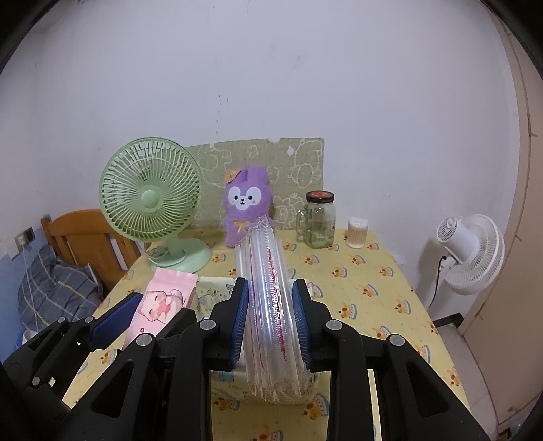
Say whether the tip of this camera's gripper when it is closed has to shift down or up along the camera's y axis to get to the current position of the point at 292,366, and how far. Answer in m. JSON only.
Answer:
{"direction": "down", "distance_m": 0.031}

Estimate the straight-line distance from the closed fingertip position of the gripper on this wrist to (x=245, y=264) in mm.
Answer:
23

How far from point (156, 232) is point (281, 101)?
46.1 centimetres

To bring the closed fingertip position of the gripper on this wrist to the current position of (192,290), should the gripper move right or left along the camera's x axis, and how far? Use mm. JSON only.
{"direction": "left", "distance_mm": 55}

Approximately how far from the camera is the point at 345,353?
61 mm

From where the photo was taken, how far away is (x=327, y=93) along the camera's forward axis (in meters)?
0.47

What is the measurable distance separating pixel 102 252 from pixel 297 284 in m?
1.00

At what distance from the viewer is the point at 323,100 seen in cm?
48.6

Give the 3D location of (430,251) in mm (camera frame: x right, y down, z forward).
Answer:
(656, 79, 671)

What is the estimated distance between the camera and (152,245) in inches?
23.92

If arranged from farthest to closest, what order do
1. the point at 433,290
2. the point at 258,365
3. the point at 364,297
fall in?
the point at 433,290
the point at 364,297
the point at 258,365

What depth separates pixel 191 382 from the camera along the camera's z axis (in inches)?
1.90

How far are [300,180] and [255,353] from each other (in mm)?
549

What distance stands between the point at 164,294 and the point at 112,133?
74.3 cm

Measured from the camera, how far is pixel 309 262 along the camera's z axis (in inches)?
19.63

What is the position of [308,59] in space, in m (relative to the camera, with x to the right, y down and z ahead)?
(0.108, -0.482, 0.430)

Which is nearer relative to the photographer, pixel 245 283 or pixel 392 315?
pixel 245 283

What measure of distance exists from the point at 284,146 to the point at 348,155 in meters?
0.19

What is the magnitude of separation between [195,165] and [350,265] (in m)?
0.41

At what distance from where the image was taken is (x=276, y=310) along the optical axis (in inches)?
4.22

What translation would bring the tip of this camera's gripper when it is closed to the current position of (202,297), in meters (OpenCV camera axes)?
(-0.112, 0.070, 0.189)

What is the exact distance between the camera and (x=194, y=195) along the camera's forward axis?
1.325ft

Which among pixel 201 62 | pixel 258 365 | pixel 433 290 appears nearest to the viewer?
pixel 258 365

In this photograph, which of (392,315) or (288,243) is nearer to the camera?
(392,315)

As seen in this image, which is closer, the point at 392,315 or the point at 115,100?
the point at 392,315

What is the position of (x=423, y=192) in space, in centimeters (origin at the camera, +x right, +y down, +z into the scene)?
(53.3, -13.9, 57.3)

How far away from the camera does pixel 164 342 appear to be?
7.0 centimetres
